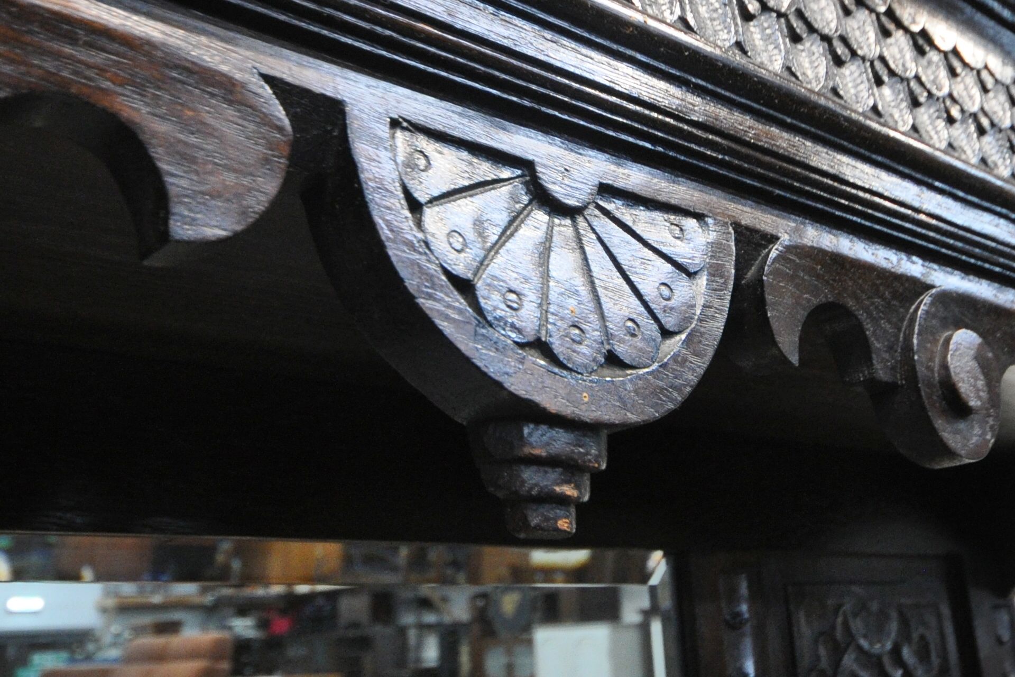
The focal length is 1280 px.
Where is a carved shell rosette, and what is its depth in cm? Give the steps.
Pixel: (558, 257)
Edge pixels: (400, 175), (692, 324)
Size in pixels = √((692 - 400)² + (324 - 175)²) = 328 px
Real size ≈ 10.5 cm
Distance from the camera = focal length × real size / size in pixels = 1280 × 10.5 / 328 = 41.0 cm
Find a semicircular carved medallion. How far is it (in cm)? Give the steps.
Pixel: (535, 266)
Edge pixels: (352, 156), (711, 354)
Size in pixels = √((711 - 352)² + (354 - 156)²) = 410 px
Real size ≈ 13.0 cm
Distance from the camera = focal length × real size / size in pixels = 1280 × 13.0 / 410 = 40.6 cm
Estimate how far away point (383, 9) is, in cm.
39.2
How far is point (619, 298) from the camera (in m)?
0.42
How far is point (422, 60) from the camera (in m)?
0.40
